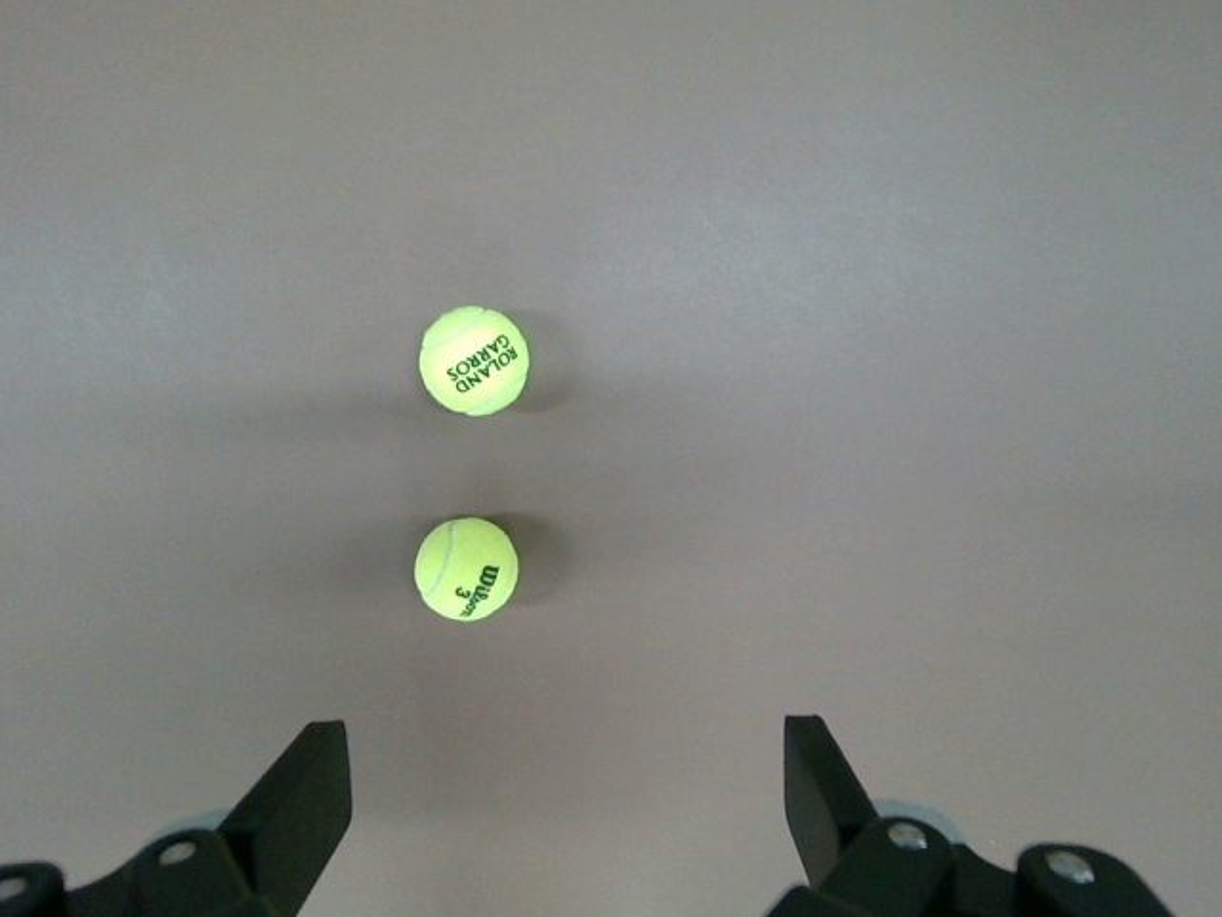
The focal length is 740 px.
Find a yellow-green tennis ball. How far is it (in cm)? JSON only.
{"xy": [472, 352], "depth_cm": 44.0}
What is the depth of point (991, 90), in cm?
46.7
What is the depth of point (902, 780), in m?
0.547
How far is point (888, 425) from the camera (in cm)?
50.4
